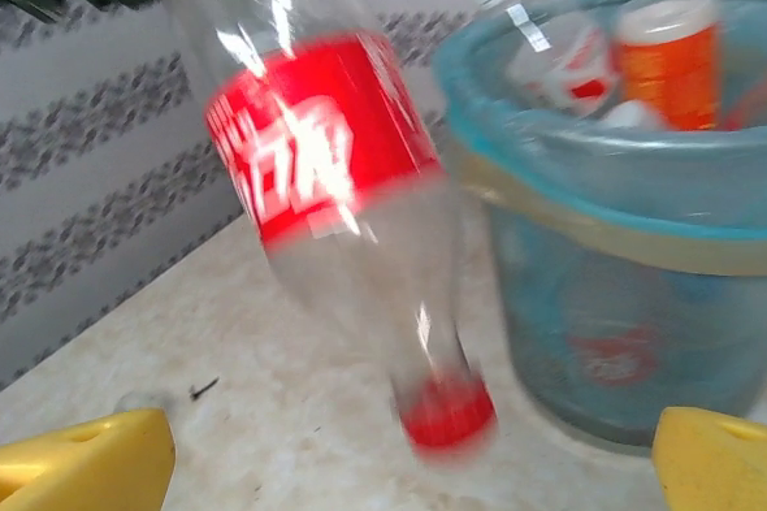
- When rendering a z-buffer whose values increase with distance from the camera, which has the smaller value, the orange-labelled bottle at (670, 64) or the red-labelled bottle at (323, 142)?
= the red-labelled bottle
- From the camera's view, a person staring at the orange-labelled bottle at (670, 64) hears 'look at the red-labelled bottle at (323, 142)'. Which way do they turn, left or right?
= left
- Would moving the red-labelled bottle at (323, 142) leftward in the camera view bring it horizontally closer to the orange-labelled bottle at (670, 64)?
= no
